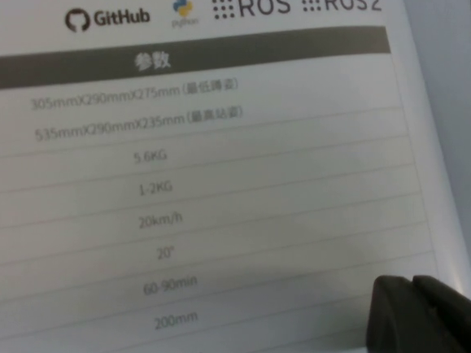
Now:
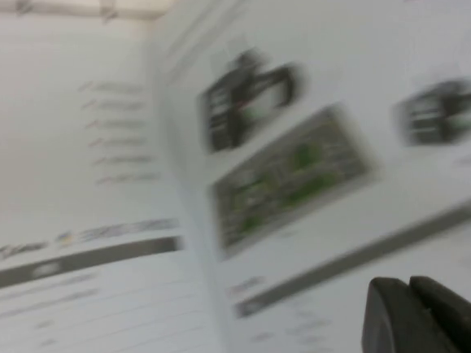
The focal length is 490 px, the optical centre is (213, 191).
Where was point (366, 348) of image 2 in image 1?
on the gripper
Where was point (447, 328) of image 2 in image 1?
on the gripper
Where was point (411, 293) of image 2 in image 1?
on the gripper
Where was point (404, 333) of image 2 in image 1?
on the gripper
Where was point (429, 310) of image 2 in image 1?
on the gripper
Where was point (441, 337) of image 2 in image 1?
on the gripper
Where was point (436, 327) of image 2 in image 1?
on the gripper
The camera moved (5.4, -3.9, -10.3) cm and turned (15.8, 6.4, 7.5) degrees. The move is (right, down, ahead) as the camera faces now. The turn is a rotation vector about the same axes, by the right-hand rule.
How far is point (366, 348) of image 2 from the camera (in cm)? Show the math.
In image 1: it moves with the camera, so can't triangulate
Estimated depth ≈ 11.4 cm
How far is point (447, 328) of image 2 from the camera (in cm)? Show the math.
In image 1: it moves with the camera, so can't triangulate
Estimated depth ≈ 9.0 cm
